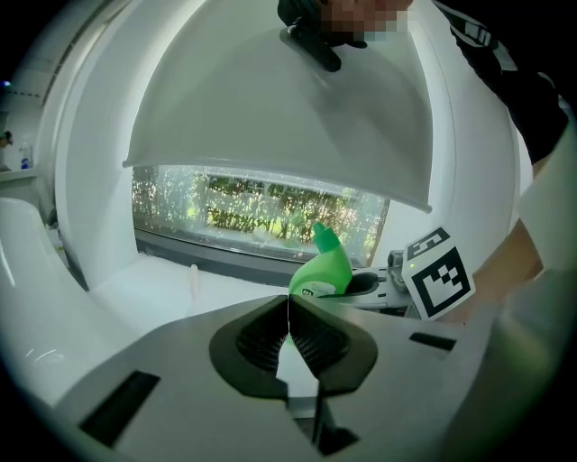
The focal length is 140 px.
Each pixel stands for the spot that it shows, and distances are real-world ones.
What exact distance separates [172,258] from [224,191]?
347 mm

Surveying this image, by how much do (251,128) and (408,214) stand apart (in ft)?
1.944

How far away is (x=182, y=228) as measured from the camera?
1.956 feet

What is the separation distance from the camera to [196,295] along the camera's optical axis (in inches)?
12.83

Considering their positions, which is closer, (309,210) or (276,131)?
(276,131)

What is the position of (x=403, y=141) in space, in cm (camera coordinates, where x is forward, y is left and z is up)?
(22.5, -26.5, 20.4)

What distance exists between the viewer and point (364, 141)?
9.14 inches

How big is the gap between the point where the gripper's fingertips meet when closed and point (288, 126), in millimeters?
280

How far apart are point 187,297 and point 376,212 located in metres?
0.797

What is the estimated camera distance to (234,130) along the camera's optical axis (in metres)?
0.229

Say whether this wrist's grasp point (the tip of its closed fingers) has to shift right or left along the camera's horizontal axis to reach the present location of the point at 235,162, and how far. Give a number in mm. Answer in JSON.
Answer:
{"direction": "left", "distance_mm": 113}

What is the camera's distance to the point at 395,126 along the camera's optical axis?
218 mm

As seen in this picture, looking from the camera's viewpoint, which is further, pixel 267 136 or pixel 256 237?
pixel 256 237

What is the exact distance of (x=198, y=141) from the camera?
0.232 metres

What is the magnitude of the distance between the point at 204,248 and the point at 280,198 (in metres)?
0.367

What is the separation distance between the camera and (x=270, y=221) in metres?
0.596

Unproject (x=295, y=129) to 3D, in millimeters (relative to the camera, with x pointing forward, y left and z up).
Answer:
(230, -12, 194)

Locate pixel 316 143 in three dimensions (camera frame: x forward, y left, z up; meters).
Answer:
(0.236, -0.054, 0.168)

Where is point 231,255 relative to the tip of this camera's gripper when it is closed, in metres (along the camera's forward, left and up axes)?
(0.345, 0.212, -0.041)

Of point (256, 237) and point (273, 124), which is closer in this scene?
point (273, 124)

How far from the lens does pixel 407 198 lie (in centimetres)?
26.0

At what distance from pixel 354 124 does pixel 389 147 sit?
0.092 metres

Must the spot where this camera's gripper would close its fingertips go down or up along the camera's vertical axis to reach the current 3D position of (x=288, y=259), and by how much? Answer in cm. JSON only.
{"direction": "down", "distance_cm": 5.9}

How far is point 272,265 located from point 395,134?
50.2 centimetres

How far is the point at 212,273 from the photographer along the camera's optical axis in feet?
1.318
